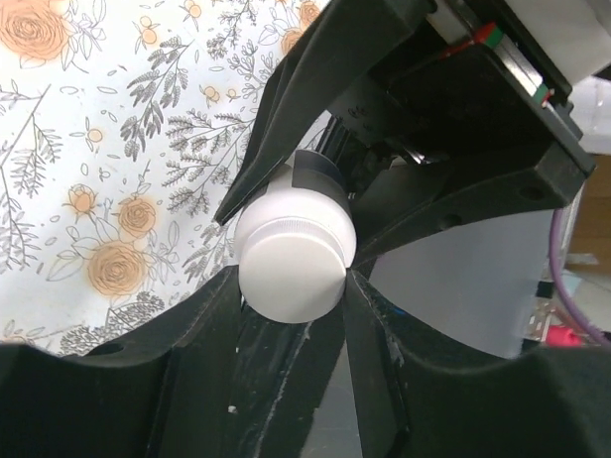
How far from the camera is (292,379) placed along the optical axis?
0.373 m

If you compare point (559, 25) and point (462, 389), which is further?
point (559, 25)

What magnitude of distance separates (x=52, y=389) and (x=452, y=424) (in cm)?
5.1

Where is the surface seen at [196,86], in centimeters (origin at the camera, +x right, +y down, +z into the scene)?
(-8.9, -11.7, 31.7)

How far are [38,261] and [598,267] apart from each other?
221.6 centimetres

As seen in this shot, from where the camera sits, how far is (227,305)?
12.0cm

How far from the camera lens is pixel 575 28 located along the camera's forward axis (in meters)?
0.106

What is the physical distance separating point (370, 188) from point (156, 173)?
0.177m

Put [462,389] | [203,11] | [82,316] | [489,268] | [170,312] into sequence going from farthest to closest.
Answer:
1. [489,268]
2. [203,11]
3. [82,316]
4. [170,312]
5. [462,389]

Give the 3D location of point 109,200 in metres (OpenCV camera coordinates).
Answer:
(-0.143, -0.021, 0.279)

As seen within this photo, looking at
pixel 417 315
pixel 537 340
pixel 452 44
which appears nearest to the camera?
pixel 452 44

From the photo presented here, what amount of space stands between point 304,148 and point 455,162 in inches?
9.31

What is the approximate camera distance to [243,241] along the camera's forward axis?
150 mm

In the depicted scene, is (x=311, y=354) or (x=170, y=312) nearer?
(x=170, y=312)

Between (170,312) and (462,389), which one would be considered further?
(170,312)

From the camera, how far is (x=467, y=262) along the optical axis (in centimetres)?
55.1

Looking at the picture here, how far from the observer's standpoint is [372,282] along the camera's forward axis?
17.35 inches

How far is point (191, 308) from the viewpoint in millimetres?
99

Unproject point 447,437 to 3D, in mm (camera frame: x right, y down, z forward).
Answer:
(21, 31, 57)

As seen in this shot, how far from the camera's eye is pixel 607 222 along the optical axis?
175.0 centimetres

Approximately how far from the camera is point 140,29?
290 millimetres

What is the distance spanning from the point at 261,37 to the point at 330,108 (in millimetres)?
202

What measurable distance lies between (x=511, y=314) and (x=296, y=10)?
1.816 ft
